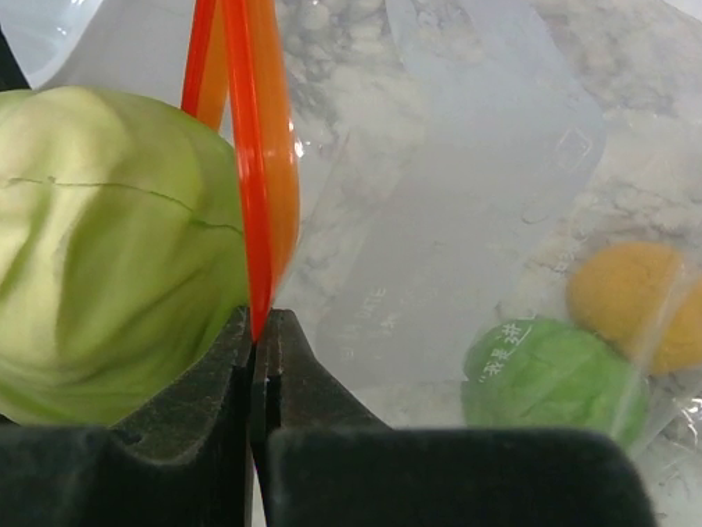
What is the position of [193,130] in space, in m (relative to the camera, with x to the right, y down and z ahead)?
(-0.037, -0.031, 0.138)

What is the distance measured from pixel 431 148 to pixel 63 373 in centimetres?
30.7

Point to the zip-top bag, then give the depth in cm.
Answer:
[476, 185], 37.1 cm

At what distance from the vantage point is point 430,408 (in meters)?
0.353

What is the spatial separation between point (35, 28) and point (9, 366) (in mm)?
572

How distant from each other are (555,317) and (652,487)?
90mm

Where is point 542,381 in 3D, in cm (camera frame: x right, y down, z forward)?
(8.9, 5.5, 29.4)

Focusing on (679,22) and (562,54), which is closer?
(679,22)

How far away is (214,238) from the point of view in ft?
0.437

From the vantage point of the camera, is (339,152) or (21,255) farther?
(339,152)

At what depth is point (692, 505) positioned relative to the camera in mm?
291

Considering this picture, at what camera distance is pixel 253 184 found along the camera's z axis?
11.2 cm

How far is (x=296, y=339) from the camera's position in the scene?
0.117m

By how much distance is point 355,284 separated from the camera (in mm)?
390

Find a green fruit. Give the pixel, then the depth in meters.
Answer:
(552, 376), 0.293 meters

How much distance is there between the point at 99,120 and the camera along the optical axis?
0.121 m

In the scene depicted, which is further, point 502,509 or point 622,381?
point 622,381

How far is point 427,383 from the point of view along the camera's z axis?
358mm

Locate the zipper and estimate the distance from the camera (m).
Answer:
(253, 116), 0.112 m

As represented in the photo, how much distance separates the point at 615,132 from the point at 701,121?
0.039m
